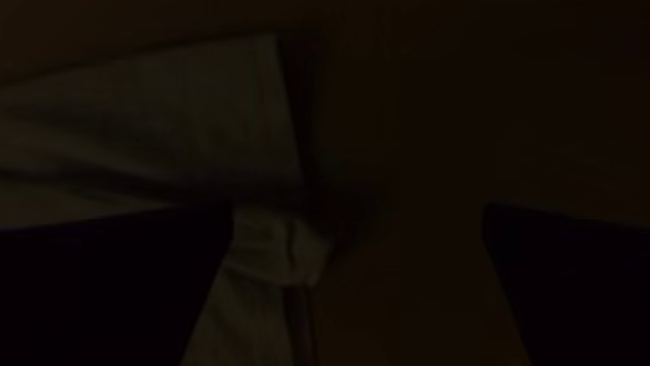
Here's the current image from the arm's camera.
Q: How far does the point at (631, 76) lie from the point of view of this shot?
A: 209 millimetres
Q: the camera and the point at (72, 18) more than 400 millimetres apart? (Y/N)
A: N
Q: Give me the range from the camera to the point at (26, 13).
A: 223 millimetres
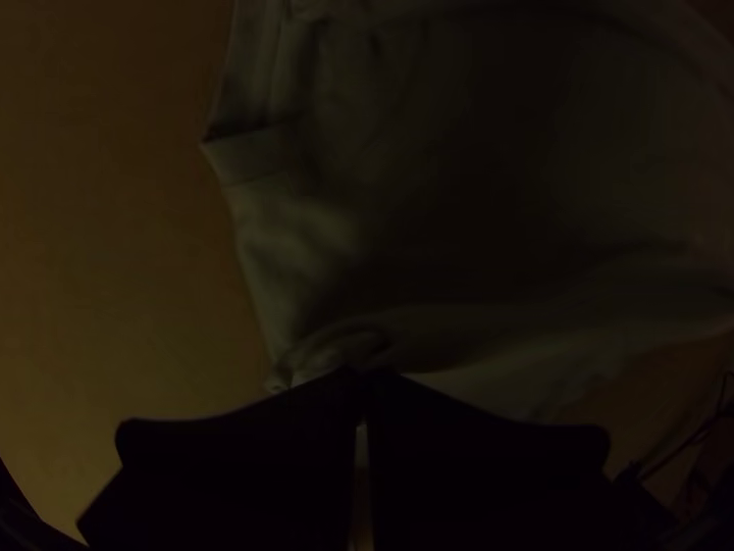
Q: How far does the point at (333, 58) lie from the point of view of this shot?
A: 126 millimetres
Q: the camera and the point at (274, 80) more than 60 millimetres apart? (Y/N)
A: Y
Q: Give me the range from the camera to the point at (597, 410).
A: 200 millimetres
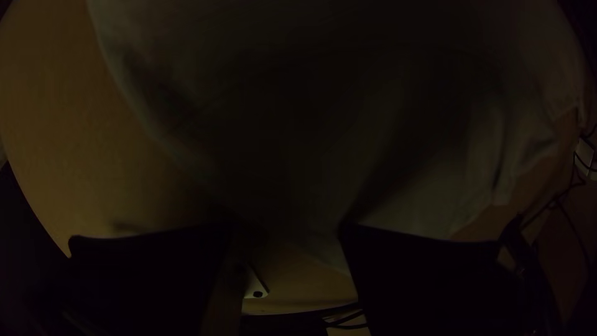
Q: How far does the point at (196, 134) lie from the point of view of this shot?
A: 86 millimetres
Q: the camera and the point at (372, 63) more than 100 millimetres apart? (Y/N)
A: N
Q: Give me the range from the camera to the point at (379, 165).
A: 95 millimetres
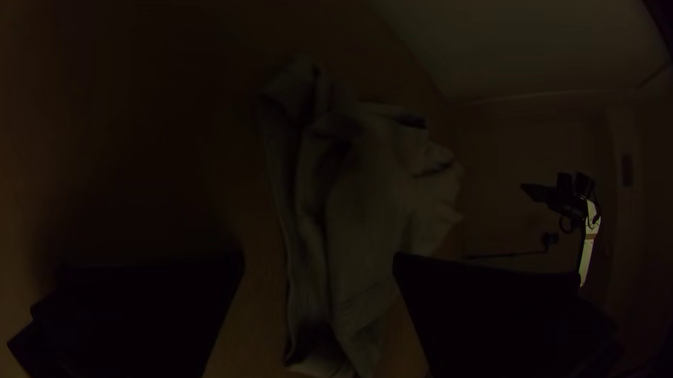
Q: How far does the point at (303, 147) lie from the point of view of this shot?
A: 143 millimetres
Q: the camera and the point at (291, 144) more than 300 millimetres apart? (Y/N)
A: N
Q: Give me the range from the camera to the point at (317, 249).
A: 149 millimetres
